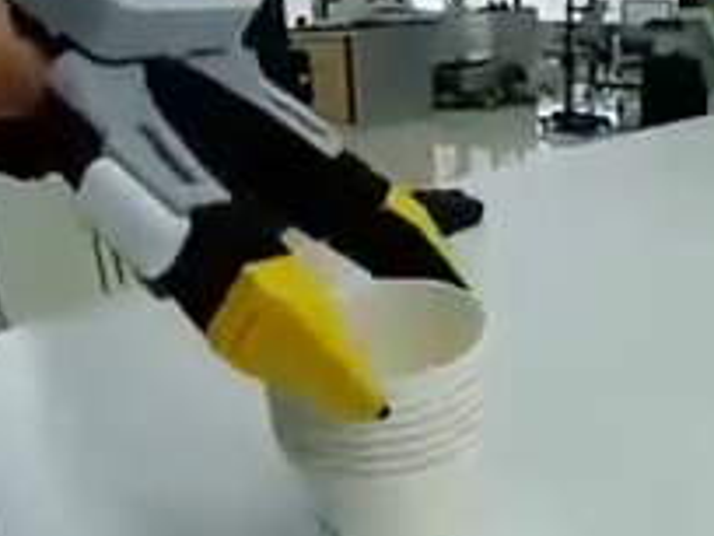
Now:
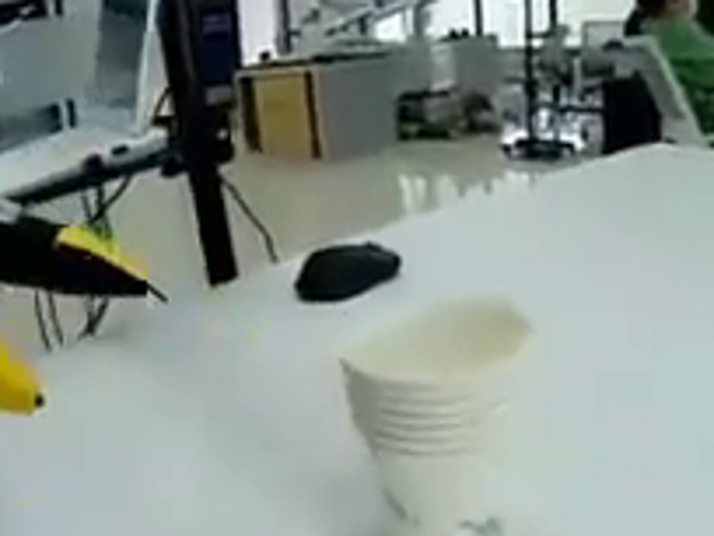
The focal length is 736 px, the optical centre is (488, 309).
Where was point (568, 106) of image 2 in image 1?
[605, 82]
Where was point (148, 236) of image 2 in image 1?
hidden
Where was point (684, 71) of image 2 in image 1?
out of view
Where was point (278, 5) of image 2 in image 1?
out of view
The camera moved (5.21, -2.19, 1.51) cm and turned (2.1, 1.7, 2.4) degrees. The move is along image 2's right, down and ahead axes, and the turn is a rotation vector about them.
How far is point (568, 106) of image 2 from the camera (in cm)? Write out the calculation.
In image 1: (605, 82)
Lens distortion: too large to triangulate
Estimated depth ≈ 489.5 cm
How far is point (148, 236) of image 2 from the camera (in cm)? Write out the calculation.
In image 1: hidden, so can't triangulate
Estimated depth ≈ 346.5 cm
